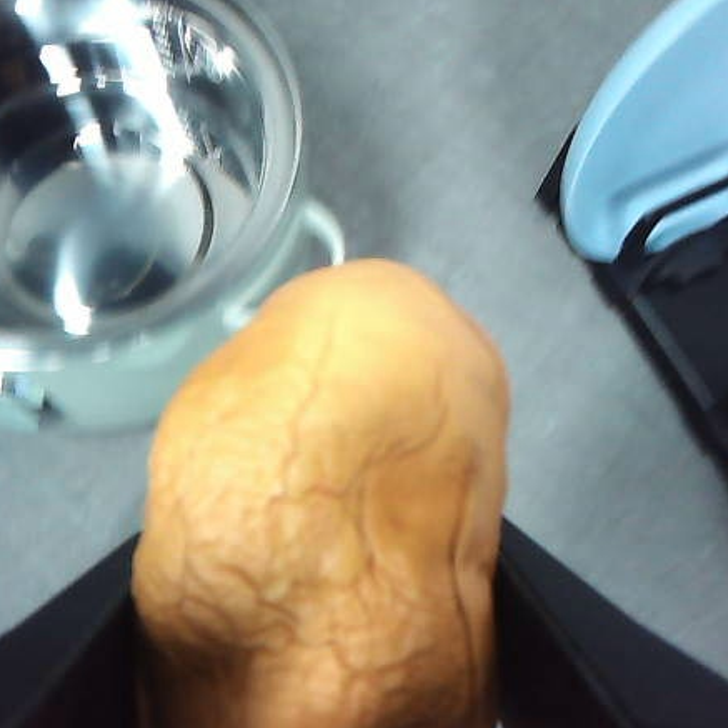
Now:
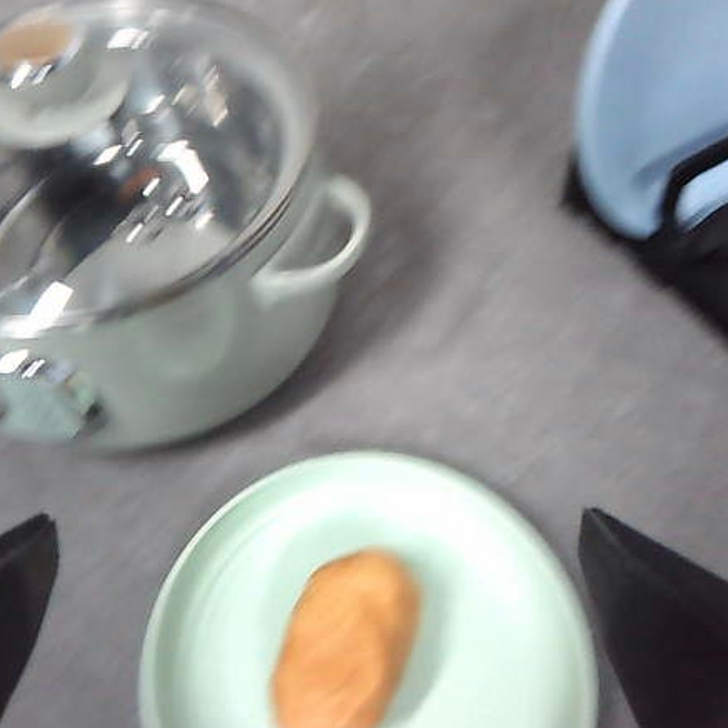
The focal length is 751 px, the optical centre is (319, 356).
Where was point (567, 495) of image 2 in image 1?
hidden
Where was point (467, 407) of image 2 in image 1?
hidden
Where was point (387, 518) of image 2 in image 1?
hidden
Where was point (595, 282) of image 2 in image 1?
[550, 291]
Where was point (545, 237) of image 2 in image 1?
[512, 234]
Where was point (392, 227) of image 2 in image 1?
[363, 200]
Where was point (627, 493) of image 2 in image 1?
[540, 511]
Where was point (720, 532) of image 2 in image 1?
[612, 555]
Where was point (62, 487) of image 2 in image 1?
[16, 449]
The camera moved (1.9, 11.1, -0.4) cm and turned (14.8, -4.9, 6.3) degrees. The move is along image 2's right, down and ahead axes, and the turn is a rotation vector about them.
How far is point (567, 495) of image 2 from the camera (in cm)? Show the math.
Same point in image 1: hidden, so can't triangulate
Depth by eye: about 40.2 cm
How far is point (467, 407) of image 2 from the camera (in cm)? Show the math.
Same point in image 1: hidden, so can't triangulate
Depth by eye: about 43.6 cm
